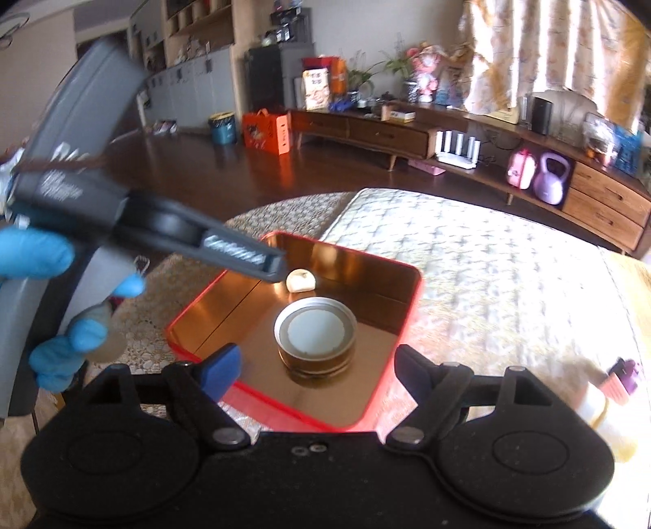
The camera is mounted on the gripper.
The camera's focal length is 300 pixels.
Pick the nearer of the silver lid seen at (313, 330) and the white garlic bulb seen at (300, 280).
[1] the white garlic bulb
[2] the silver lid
2

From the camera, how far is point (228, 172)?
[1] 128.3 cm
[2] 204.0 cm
2

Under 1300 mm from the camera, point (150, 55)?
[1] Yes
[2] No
2

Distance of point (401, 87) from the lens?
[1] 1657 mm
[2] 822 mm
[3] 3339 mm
1

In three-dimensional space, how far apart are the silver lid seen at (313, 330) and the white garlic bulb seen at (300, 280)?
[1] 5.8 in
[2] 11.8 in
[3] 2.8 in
3

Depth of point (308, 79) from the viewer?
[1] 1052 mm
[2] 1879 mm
2

